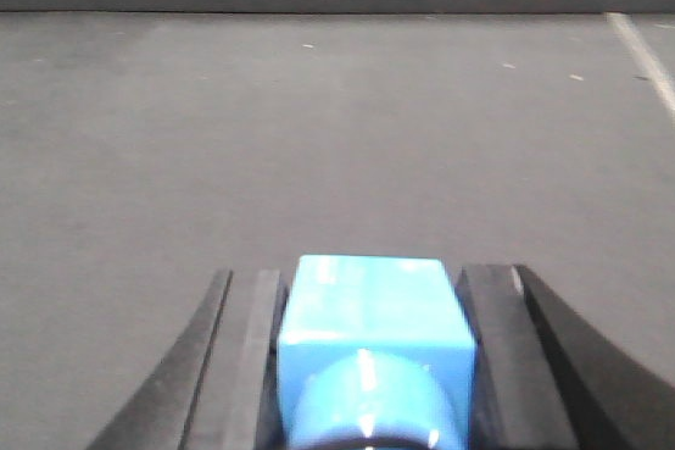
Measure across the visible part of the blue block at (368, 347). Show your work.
Actual size ~ 3.0 cm
Edges: (278, 346), (474, 350)
Size in the image = sqrt((474 - 278)**2 + (350 - 346)**2) = 196 px
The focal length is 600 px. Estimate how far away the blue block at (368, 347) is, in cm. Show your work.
Depth = focal length * actual size / size in the image = 600 * 3.0 / 196 = 9.2 cm
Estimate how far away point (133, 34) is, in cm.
96.2
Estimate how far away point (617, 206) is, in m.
0.63
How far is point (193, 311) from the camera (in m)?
0.53
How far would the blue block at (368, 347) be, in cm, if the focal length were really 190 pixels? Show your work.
Depth = focal length * actual size / size in the image = 190 * 3.0 / 196 = 2.9 cm
